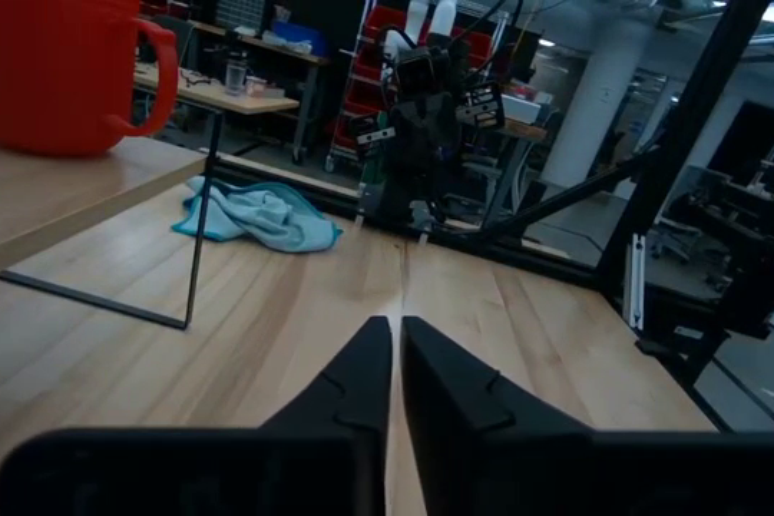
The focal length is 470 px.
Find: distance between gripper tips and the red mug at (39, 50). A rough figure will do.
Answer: ~23 centimeters
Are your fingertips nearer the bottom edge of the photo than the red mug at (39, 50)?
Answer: Yes
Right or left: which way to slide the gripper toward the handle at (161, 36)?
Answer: Left
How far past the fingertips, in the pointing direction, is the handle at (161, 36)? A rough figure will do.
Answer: ~16 centimeters
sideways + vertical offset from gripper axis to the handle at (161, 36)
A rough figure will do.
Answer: Left 11 centimeters, then up 8 centimeters
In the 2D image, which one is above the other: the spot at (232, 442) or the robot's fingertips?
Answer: The robot's fingertips
